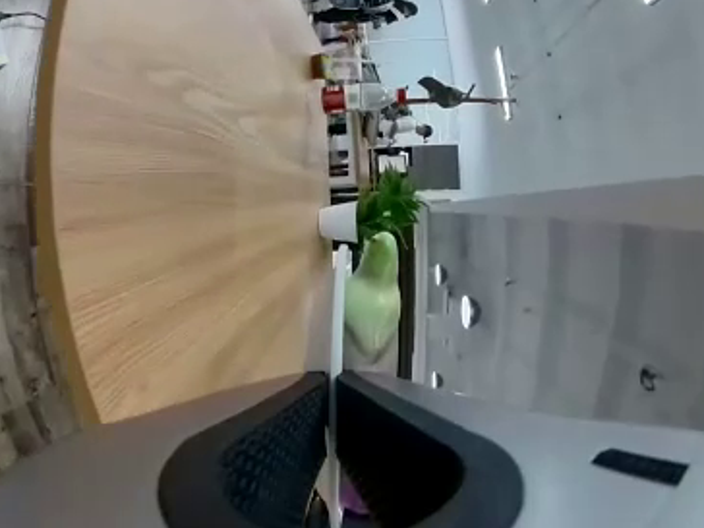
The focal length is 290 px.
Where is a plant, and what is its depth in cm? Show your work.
Position in the image: (393, 205)
Edges: (358, 206), (422, 208)
Size in pixels = √((422 - 358)² + (208 - 206)²) = 64 px
True size ≈ 15.1 cm
Depth = focal length × true size / size in pixels = 290 × 15.1 / 64 = 68.4 cm
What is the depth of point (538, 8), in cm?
334.4
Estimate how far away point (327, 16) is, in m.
3.836
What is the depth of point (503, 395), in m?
5.042
